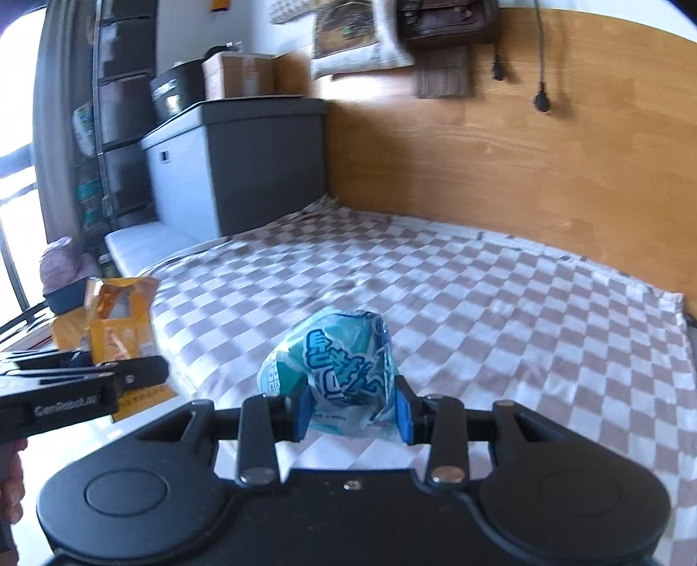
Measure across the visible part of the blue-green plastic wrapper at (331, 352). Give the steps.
Actual size ~ 5.3 cm
Edges: (326, 432), (334, 309)
Size in the image = sqrt((334 - 326)**2 + (432 - 309)**2) = 123 px
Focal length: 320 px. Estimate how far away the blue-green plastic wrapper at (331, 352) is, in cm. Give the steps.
Depth = focal length * actual size / size in the image = 320 * 5.3 / 123 = 13.8 cm
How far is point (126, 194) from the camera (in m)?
1.058
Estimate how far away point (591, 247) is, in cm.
50.4
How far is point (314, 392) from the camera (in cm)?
12.4
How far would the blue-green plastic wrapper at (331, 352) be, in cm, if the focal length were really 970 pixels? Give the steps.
Depth = focal length * actual size / size in the image = 970 * 5.3 / 123 = 41.8 cm
